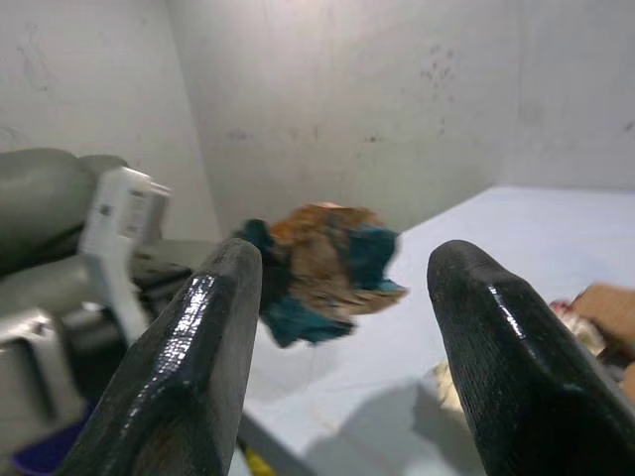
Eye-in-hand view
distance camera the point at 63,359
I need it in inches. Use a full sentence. The camera's distance to the point at 63,359 comes out to 7.4 in.
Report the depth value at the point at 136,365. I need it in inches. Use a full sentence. The camera's distance to the point at 136,365 comes out to 2.4 in.
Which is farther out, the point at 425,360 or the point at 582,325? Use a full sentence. Given the point at 425,360 and the point at 582,325, the farther one from the lens is the point at 425,360.
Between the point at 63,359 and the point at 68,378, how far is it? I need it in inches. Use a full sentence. The point at 68,378 and the point at 63,359 sit about 0.4 in from each other.
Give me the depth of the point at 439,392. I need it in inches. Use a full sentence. The point at 439,392 sits 12.0 in from the camera.
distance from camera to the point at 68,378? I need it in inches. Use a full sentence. The camera sees the point at 68,378 at a depth of 7.5 in.
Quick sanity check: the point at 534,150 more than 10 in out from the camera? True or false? true
